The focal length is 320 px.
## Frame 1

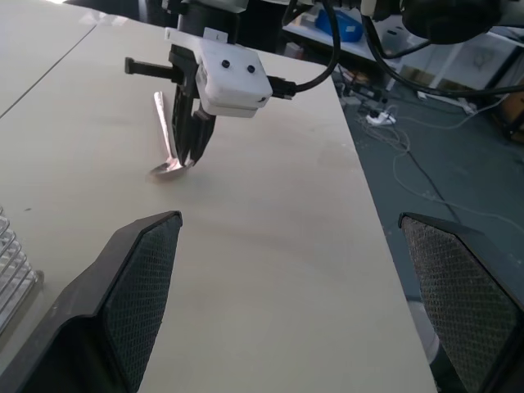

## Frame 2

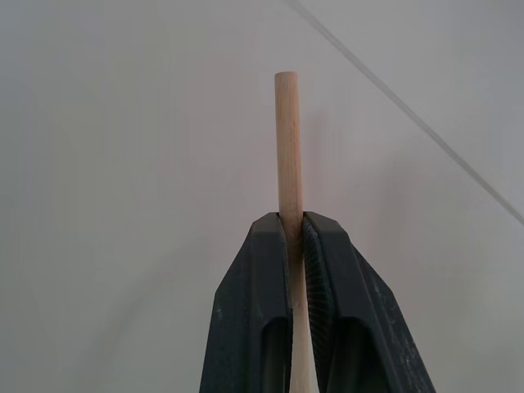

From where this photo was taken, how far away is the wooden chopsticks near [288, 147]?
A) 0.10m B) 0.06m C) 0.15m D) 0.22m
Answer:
A
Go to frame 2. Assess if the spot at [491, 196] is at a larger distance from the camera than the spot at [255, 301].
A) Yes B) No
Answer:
A
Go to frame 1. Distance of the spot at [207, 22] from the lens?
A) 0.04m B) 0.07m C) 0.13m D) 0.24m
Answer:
D
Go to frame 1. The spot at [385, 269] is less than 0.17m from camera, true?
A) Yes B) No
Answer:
B
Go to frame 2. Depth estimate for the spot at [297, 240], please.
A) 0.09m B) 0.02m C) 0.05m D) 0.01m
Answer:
A
